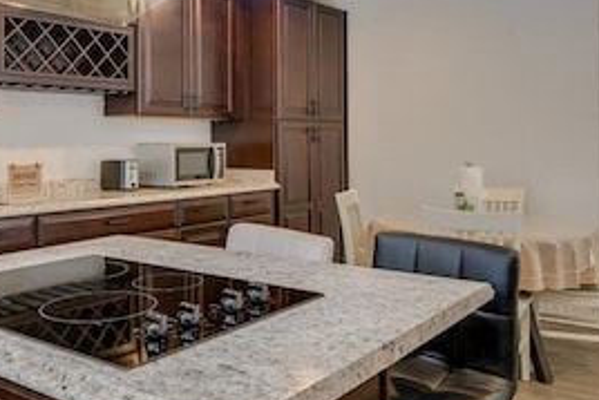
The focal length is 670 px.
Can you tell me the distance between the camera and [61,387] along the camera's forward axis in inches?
39.5

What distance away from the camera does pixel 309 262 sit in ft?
6.20

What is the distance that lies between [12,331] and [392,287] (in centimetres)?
84

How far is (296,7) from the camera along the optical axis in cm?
468

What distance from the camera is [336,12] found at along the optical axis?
512 centimetres

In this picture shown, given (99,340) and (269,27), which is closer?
(99,340)

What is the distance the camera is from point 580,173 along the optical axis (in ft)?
14.5

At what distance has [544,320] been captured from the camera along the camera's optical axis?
410cm

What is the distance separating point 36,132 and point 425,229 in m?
2.22

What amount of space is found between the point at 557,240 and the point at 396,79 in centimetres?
212

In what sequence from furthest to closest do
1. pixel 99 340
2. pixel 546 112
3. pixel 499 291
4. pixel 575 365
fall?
pixel 546 112 → pixel 575 365 → pixel 499 291 → pixel 99 340

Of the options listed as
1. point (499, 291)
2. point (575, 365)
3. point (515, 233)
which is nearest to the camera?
point (499, 291)

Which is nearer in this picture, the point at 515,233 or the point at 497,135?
the point at 515,233

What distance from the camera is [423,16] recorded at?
488 cm

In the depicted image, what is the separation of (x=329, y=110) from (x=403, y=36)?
78cm

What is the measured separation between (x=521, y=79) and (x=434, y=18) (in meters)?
0.77

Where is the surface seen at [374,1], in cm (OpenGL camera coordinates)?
(57, 156, -509)

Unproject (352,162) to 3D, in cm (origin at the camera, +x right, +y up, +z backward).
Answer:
(41, 32, -534)

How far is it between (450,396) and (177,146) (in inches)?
110

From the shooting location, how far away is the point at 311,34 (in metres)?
4.84

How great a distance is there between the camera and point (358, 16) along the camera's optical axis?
17.0ft

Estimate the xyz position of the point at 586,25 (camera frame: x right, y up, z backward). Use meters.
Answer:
(1.83, 1.13, -4.29)

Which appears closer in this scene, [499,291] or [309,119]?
[499,291]
